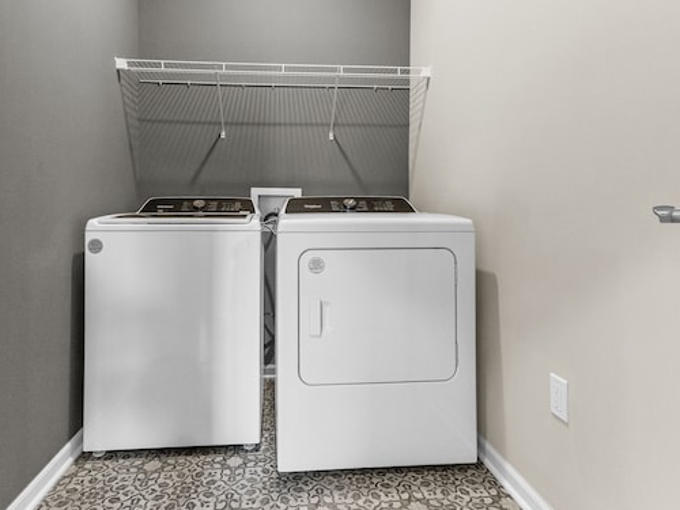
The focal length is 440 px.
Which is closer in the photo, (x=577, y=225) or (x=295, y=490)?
(x=577, y=225)

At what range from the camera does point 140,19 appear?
230 centimetres

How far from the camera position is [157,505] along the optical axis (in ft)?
4.63

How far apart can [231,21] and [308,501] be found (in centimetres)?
236

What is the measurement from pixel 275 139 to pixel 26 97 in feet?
4.33

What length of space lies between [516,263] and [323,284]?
2.17 ft

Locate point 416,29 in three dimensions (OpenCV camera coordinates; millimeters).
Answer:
(421, -1256, 2432)

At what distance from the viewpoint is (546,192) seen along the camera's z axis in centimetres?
136

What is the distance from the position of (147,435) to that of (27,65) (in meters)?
1.38

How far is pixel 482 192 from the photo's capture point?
1.75m

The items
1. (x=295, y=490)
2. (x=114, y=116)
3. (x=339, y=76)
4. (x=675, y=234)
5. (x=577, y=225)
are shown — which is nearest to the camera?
(x=675, y=234)

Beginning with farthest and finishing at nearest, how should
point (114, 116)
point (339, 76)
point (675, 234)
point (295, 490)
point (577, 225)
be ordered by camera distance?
point (339, 76) > point (114, 116) > point (295, 490) > point (577, 225) > point (675, 234)

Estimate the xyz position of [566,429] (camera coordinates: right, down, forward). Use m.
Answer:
(0.63, 0.49, 1.29)

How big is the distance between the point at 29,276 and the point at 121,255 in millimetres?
337

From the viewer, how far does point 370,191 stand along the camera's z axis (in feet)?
8.43

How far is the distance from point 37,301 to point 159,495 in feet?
2.53

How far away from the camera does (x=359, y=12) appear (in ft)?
8.17

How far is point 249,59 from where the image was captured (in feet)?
7.86

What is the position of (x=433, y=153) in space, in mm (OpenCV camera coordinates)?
(463, -516, 2227)

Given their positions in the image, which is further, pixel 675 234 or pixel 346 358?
pixel 346 358

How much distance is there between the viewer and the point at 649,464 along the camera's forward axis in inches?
40.4

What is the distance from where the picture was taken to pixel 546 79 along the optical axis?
4.41 feet
